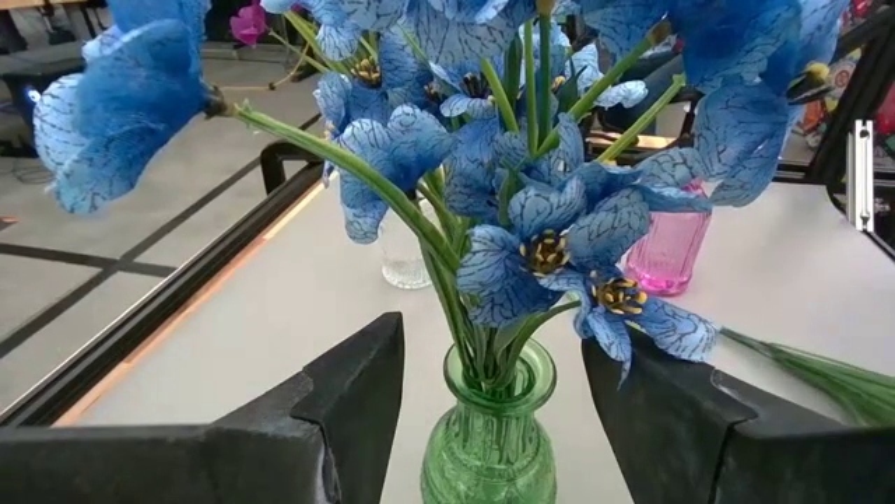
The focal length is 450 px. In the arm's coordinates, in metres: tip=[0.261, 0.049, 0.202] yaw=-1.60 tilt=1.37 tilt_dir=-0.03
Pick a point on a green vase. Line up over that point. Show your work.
Green vase: at (490, 464)
Spot straight below the gripper: (493, 335)
Gap right in the picture: about 0.012 m
Gap up in the picture: about 0.047 m, after correcting for the viewing angle (in raw pixels, the point is below the landing spot)
Picture right, in the arm's axes = (cos(yaw), sin(yaw)) = (cos(-1.60), sin(-1.60)) = (-0.029, -1.000)
Picture up, in the arm's axes = (-sin(yaw), cos(yaw)) = (1.000, -0.029)
Move = gap right * picture right + gap up * picture up = 0.012 * (-0.029, -1.000) + 0.047 * (1.000, -0.029) = (0.047, -0.013) m
Target = tip + move = (0.261, 0.049) + (0.047, -0.013) = (0.308, 0.036) m
Length of the move = sqrt(0.047^2 + (-0.013)^2) = 0.049 m
Lined up to begin with (within 0.02 m)? 0.049 >= 0.02, so no
